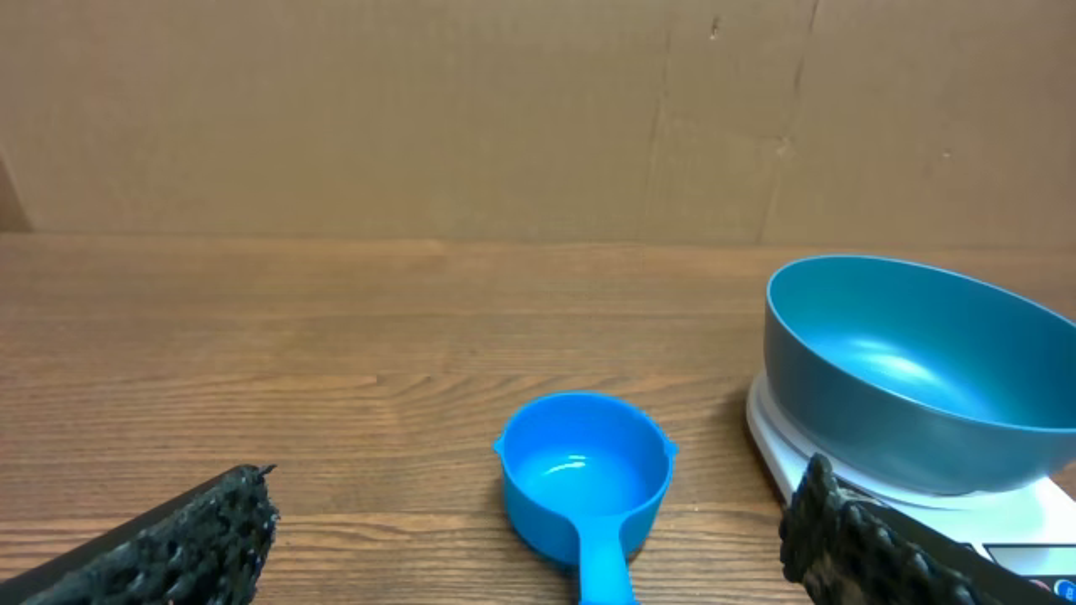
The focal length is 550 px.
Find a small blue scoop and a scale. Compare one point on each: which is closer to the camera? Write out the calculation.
Small blue scoop: pixel (589, 452), depth ≈ 32.1 cm
Scale: pixel (1014, 526), depth ≈ 27.8 cm
Comparison: 27.8 < 32.1
Closer: scale
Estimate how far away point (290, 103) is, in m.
0.533
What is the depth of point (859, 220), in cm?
64.8
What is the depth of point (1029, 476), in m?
0.246
